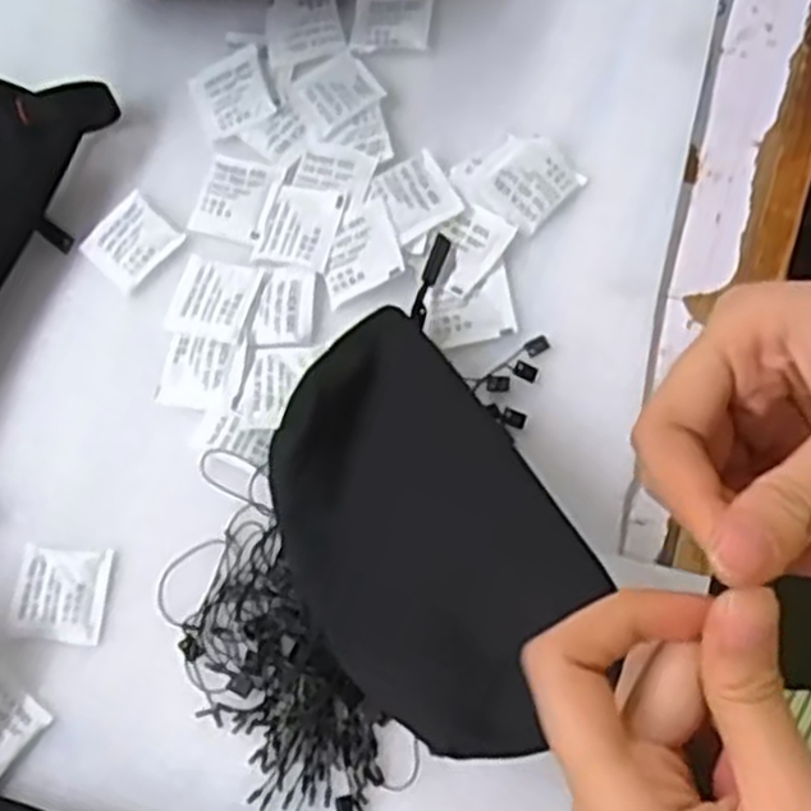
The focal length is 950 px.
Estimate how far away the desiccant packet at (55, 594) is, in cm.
41.0
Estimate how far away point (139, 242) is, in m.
0.454
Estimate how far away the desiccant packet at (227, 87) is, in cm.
46.7
